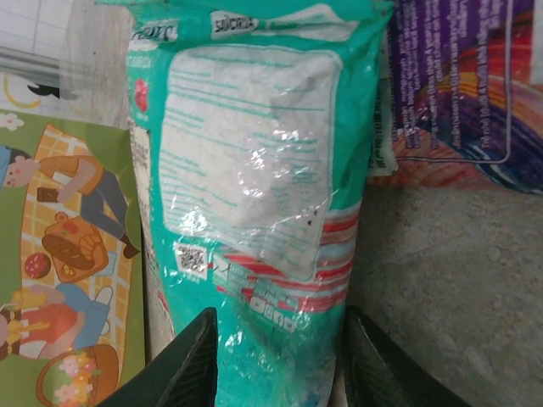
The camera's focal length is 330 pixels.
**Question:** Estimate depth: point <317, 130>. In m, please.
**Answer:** 0.067 m

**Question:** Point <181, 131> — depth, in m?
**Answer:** 0.093 m

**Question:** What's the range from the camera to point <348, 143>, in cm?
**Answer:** 6.7 cm

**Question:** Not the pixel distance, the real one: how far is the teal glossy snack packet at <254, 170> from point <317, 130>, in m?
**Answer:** 0.019 m

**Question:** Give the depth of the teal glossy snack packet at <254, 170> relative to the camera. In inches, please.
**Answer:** 3.1 in

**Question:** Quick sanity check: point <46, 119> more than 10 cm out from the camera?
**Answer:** yes

